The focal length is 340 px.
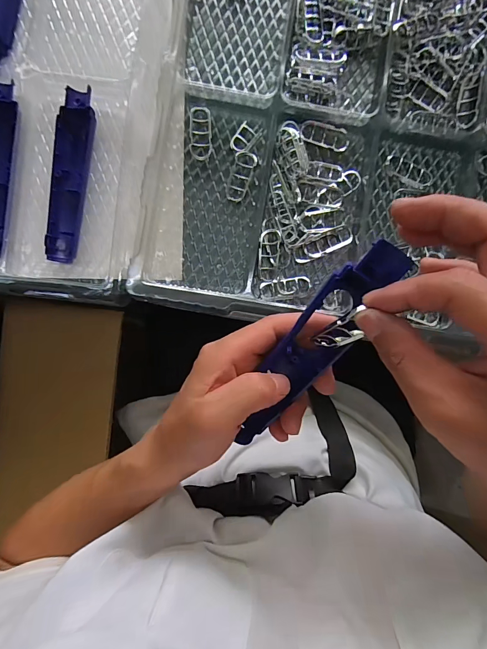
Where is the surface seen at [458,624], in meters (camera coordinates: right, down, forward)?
(0.131, 0.183, 0.210)

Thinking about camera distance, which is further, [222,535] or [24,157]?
[24,157]

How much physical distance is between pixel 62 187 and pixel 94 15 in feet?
0.592

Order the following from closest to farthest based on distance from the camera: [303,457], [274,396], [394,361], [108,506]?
[394,361] → [274,396] → [108,506] → [303,457]

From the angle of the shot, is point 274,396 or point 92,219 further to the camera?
point 92,219

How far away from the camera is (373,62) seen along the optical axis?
14.62 inches

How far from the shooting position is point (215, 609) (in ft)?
0.757

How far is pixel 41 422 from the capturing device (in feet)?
1.574

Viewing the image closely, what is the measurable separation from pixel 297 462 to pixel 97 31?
1.561 feet

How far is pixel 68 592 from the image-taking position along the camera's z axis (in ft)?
0.736

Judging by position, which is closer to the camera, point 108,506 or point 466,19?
point 108,506

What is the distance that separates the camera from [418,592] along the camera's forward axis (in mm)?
231

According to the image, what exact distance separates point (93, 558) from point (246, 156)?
14.98 inches

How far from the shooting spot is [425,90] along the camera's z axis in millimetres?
366

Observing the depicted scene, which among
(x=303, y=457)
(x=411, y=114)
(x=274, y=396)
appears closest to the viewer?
(x=274, y=396)

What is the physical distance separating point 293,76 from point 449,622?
1.530ft

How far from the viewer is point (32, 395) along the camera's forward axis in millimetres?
476

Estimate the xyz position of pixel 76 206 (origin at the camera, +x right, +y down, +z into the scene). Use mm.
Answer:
(-165, -117, 340)

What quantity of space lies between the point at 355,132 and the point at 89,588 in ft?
1.515

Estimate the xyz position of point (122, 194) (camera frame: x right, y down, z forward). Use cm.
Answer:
(-12.1, -13.0, 34.4)

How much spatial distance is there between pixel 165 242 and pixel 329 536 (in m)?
0.300

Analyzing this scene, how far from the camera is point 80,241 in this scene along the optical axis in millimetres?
352

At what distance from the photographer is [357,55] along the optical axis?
374 mm
